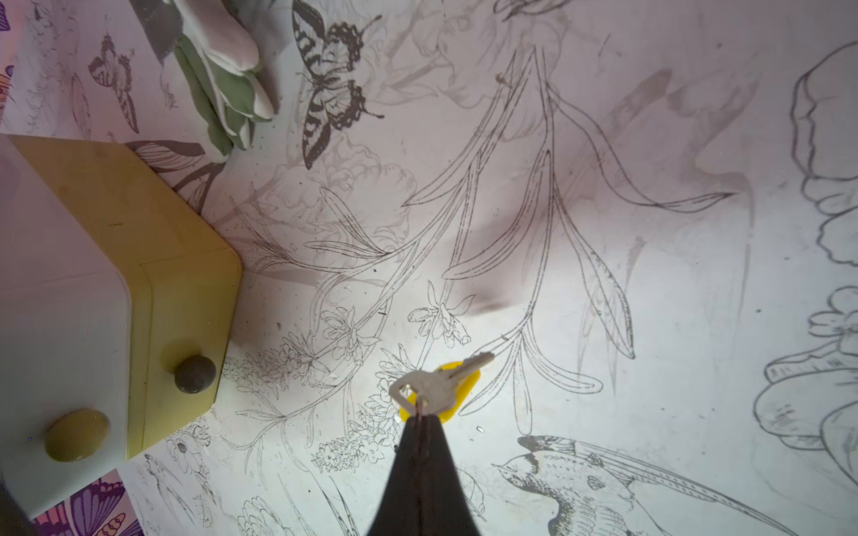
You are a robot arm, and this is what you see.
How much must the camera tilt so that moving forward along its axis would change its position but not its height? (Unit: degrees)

61

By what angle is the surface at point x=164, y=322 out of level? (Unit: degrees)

89

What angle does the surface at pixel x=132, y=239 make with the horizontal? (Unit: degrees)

90

